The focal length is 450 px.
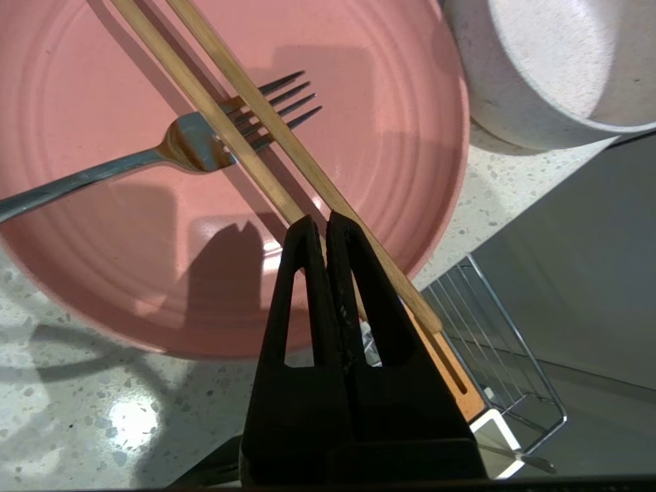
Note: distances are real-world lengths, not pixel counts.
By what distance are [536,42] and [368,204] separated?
13.5 cm

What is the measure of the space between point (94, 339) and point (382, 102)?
179 mm

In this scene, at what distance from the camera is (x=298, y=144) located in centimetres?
18.1

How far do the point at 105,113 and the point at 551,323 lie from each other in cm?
68.4

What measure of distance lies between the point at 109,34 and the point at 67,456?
193 mm

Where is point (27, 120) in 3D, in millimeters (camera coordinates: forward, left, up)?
(181, 130, 55)

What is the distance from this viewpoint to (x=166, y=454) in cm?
19.6

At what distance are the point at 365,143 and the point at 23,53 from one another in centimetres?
16.0

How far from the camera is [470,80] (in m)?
0.220

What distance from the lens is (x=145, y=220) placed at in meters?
0.195

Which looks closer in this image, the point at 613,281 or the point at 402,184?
the point at 402,184

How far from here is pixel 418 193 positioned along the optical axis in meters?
0.215

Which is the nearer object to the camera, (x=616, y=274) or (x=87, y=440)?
(x=87, y=440)

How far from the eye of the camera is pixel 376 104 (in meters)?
0.225

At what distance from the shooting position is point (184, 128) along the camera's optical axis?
0.194 meters

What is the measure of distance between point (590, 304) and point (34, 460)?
0.616 meters

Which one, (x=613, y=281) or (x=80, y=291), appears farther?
(x=613, y=281)

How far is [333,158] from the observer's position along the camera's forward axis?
0.720ft

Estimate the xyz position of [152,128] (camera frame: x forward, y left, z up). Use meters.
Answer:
(0.201, 0.082, 0.055)

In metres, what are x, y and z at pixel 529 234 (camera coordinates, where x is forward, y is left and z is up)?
(0.596, -0.260, 0.016)

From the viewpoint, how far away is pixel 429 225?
20.6cm
